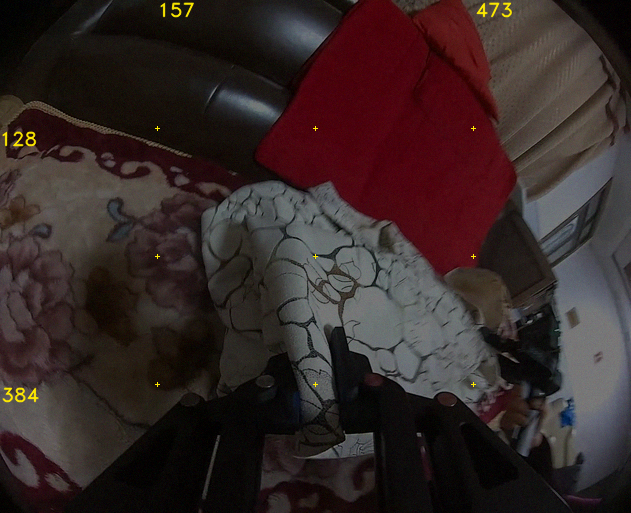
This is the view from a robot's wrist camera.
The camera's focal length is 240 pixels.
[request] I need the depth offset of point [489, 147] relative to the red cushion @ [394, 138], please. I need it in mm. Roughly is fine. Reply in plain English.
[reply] Seen from the camera, point [489, 147] lies further off than the red cushion @ [394, 138] by about 104 millimeters.
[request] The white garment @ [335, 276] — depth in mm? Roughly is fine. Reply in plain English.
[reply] Along the camera's viewing axis, the white garment @ [335, 276] is 154 millimeters out.
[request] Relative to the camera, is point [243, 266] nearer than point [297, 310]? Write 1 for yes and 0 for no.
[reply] 0
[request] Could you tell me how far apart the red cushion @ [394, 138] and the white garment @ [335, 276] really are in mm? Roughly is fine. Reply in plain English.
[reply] The actual distance between the red cushion @ [394, 138] and the white garment @ [335, 276] is close to 449 millimeters.
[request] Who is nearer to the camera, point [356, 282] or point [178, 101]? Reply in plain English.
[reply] Comparing point [356, 282] and point [178, 101], the smaller distance from the camera belongs to point [356, 282].
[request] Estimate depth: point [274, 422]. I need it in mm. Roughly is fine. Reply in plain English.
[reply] Point [274, 422] sits 65 millimeters from the camera.
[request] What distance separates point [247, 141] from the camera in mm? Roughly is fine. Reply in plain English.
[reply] The image puts point [247, 141] at a depth of 335 millimeters.
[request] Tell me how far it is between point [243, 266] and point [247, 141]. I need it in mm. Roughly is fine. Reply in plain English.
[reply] The real-world distance between point [243, 266] and point [247, 141] is approximately 266 millimeters.
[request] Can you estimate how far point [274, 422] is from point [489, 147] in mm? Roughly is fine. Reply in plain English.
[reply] The distance from point [489, 147] to point [274, 422] is 879 millimeters.
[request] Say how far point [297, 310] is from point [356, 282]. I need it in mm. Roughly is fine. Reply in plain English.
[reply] Measured in 3D, the distance from point [297, 310] to point [356, 282] is 68 millimeters.
